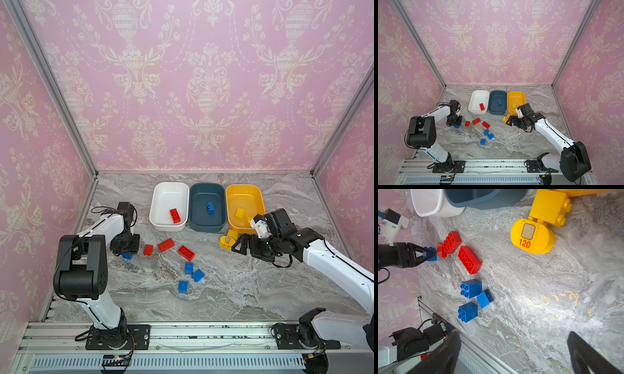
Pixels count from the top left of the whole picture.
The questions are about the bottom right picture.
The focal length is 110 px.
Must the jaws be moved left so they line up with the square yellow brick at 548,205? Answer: nope
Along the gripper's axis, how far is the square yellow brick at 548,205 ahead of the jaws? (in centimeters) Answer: 9.8 centimeters
